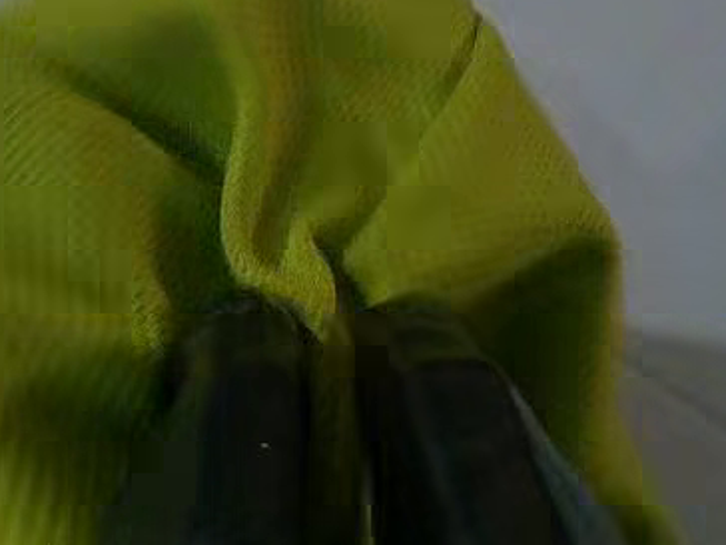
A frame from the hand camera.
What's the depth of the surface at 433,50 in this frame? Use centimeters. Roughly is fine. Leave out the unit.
11
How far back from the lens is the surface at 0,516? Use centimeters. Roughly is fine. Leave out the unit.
7
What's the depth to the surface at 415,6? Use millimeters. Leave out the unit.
118
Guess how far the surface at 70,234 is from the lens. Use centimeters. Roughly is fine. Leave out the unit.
9
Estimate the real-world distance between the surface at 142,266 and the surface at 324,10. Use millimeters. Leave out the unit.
45
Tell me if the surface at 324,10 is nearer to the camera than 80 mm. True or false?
false
